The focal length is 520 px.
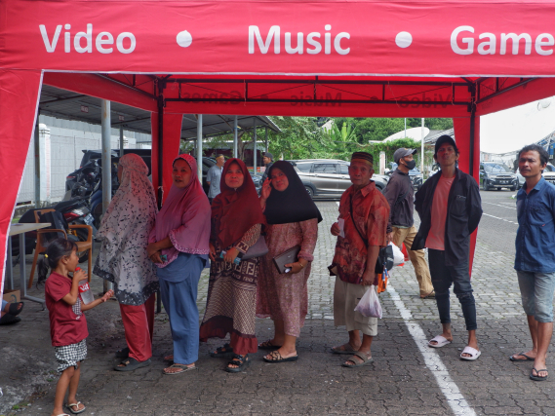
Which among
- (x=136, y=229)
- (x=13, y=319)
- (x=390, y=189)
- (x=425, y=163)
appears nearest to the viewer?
(x=136, y=229)

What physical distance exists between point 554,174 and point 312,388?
26.5 meters

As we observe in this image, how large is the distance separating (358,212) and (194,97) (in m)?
2.81

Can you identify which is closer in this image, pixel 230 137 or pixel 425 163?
pixel 230 137

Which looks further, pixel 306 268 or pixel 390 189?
pixel 390 189

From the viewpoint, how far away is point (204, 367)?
4.29 meters

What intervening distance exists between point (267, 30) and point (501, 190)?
29167 millimetres

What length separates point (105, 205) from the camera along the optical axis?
6324 mm

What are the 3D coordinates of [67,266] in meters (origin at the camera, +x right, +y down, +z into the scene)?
(-1.32, 0.37, 3.34)

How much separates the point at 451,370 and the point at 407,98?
3.26 meters

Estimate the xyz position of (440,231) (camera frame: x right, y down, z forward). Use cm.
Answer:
(146, 21, 465)

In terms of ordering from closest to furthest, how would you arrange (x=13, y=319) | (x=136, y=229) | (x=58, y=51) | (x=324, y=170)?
(x=58, y=51), (x=136, y=229), (x=13, y=319), (x=324, y=170)

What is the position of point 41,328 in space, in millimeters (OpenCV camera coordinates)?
(-2237, 1147, 5027)

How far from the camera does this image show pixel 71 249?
3346mm

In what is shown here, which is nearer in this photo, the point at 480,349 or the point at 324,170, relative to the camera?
the point at 480,349

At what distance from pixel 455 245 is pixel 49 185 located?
15865 mm

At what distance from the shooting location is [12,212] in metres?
3.22

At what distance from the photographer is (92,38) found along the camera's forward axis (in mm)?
3189

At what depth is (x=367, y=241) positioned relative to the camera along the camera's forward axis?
167 inches

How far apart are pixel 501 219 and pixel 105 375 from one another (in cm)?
1394

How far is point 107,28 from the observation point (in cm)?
319

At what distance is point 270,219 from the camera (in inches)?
171

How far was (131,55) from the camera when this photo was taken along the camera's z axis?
127 inches
